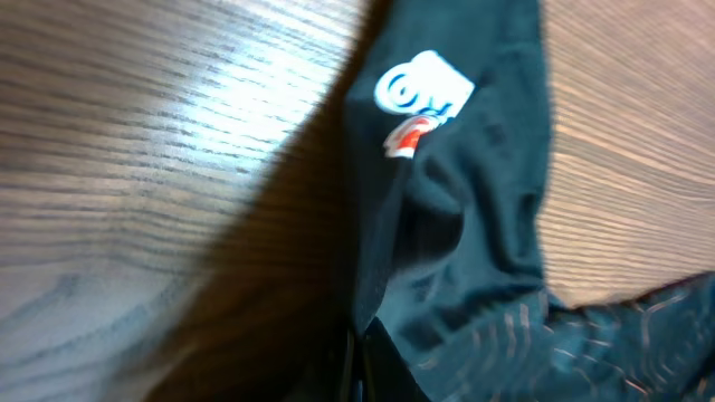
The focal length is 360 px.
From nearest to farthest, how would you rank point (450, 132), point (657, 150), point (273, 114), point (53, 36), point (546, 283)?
1. point (53, 36)
2. point (273, 114)
3. point (450, 132)
4. point (546, 283)
5. point (657, 150)

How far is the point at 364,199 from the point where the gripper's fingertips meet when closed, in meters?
0.052

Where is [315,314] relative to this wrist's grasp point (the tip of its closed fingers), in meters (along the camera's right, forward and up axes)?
(-0.017, 0.056, -0.013)

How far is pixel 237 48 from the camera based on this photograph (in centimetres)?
11.5

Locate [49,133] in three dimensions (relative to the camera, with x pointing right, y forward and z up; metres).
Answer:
(-0.085, 0.099, 0.019)

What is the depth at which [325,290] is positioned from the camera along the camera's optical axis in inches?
5.95

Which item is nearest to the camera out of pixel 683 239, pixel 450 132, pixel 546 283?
pixel 450 132

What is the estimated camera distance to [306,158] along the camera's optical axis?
0.439 feet

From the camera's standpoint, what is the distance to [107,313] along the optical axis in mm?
116

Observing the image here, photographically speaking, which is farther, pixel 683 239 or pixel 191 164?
pixel 683 239

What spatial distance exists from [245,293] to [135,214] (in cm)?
4.7

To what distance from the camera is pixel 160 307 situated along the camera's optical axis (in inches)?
4.84

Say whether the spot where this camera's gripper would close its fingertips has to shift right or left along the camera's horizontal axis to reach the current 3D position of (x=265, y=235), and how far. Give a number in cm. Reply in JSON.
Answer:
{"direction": "left", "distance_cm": 3.3}

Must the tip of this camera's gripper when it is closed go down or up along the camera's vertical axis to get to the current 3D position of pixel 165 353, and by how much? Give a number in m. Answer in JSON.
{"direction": "down", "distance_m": 0.020}

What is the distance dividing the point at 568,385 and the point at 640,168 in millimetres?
163

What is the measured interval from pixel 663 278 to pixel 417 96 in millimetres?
297

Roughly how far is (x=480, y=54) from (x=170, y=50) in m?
0.120

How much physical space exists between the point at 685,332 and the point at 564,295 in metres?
0.215

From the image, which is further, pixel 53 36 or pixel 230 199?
pixel 230 199

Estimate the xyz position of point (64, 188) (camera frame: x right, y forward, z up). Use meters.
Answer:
(-0.085, 0.103, 0.004)

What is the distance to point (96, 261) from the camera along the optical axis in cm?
11.1

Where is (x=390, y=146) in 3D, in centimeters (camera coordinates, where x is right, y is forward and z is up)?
(1.2, 13.4, 2.0)

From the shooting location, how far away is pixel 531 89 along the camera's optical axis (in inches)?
6.79

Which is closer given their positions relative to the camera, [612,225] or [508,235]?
[508,235]

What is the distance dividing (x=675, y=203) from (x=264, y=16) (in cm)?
32.3

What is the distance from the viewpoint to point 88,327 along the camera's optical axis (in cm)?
11.4

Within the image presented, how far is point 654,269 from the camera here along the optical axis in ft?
0.936
